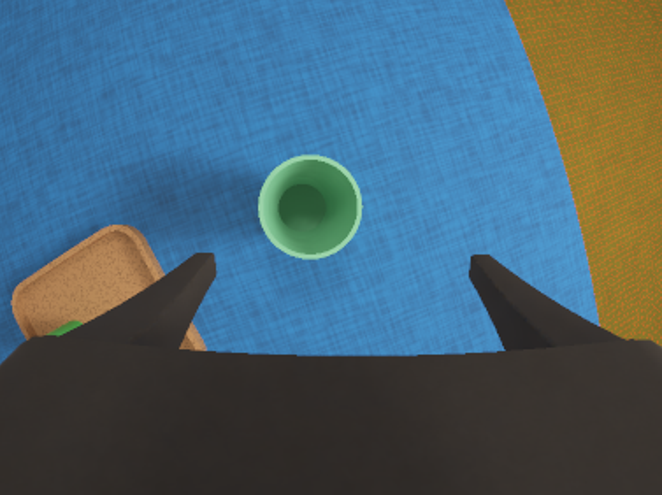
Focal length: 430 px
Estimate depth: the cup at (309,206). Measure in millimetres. The camera sees the cup at (309,206) at a depth of 370 mm.
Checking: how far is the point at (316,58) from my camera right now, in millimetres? The depth of the point at (316,58) is 363 mm.
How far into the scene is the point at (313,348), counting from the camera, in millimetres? The range from the camera to the point at (313,348) is 385 mm.
